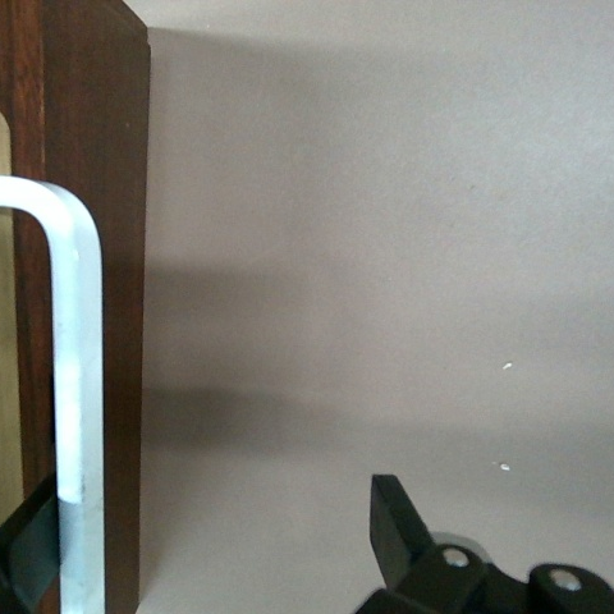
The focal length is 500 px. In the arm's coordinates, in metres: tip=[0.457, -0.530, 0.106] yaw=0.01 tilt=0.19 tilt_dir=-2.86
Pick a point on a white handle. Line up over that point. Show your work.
White handle: pixel (65, 220)
Going straight down, the gripper lands at: (275, 394)
Offset right in the image ≈ -0.032 m
Offset up in the image ≈ 0.091 m
Image right, in the arm's axes = (cos(yaw), sin(yaw)) = (cos(0.01), sin(0.01)) = (1.000, 0.010)
Image up, in the arm's axes = (-sin(yaw), cos(yaw)) = (-0.010, 1.000)
Move = offset right · image right + offset up · image up = -0.032 · (1.000, 0.010) + 0.091 · (-0.010, 1.000) = (-0.033, 0.091) m
New position = tip + move = (0.457, -0.530) + (-0.033, 0.091) = (0.424, -0.439) m
Distance to move = √((-0.033)² + 0.091²) = 0.097 m
Lined up before the move (within 0.02 m)? 0.097 ≥ 0.02, so no
